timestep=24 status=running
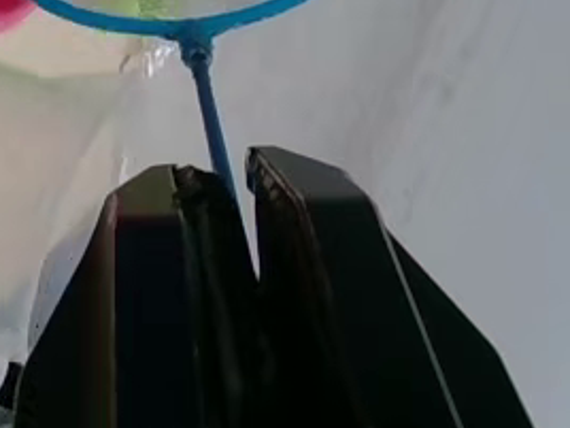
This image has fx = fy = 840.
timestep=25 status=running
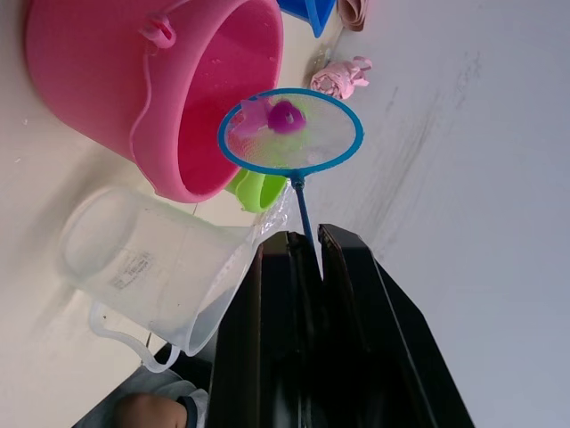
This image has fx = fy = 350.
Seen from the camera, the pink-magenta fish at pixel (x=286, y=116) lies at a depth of 19.2 centimeters.
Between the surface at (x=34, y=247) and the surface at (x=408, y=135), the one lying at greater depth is the surface at (x=408, y=135).
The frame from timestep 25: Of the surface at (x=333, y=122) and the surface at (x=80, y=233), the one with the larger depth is the surface at (x=80, y=233).
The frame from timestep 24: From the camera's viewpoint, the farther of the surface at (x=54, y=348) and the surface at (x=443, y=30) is the surface at (x=443, y=30).
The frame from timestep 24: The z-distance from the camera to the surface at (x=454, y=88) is 82.9 centimeters.
